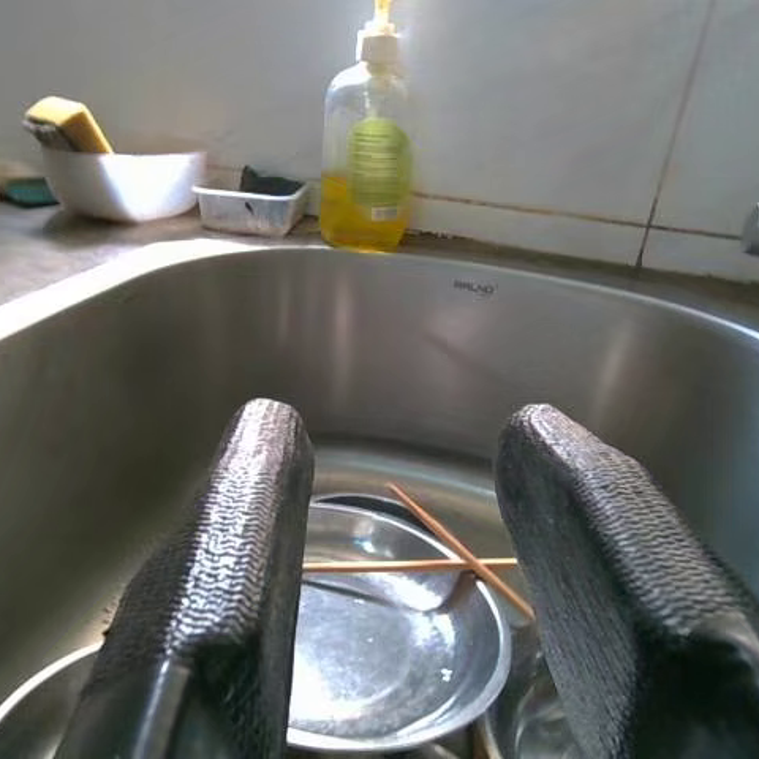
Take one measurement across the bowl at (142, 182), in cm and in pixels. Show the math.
Physical span ≈ 11.7 cm
Edge pixels: (52, 185), (202, 181)
Span in the image = √((202 − 52)² + (185 − 181)²) = 150 px
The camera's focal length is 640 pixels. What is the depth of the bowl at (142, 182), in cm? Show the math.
Depth = focal length × physical span / span in the image = 640 × 11.7 / 150 = 49.9 cm
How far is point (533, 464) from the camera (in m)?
0.087
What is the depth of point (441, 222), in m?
0.541
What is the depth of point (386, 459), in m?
0.523
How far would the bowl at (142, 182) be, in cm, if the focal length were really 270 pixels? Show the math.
Depth = focal length × physical span / span in the image = 270 × 11.7 / 150 = 21.1 cm
